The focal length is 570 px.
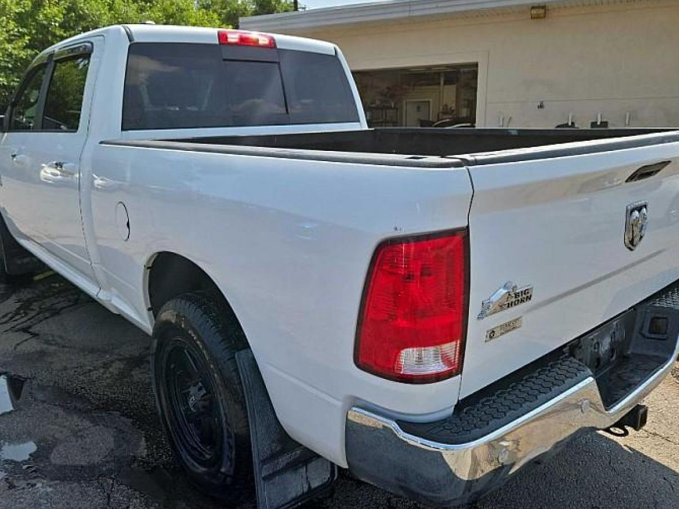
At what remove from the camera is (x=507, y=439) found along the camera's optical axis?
1.69m

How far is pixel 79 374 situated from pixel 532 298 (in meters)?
3.18

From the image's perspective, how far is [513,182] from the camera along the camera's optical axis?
166cm

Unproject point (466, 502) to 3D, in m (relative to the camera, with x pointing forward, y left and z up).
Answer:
(1.71, -0.38, -0.75)

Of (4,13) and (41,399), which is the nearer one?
(41,399)

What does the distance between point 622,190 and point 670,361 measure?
89cm

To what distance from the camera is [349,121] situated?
448 cm

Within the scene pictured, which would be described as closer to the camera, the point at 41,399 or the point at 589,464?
the point at 589,464

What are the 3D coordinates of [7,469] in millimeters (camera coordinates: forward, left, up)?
(2826, 1650, -1070)

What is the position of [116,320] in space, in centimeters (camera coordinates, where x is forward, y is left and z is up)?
(482, 189, -56)

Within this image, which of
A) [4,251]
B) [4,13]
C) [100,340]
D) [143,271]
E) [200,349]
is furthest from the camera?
[4,13]

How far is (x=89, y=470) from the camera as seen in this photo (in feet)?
9.23

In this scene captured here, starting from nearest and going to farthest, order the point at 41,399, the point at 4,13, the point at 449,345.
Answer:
the point at 449,345 → the point at 41,399 → the point at 4,13

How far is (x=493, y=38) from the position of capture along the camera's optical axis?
1198 centimetres

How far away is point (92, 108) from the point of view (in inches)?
130

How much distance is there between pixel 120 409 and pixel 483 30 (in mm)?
11256

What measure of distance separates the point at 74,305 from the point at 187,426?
2.97 metres

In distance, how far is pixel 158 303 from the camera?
9.48ft

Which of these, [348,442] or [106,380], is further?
[106,380]

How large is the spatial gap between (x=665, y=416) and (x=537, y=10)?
32.7 ft

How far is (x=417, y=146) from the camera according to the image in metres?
4.01

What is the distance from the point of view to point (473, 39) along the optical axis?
12.2 meters

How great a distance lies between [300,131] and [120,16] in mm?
26743
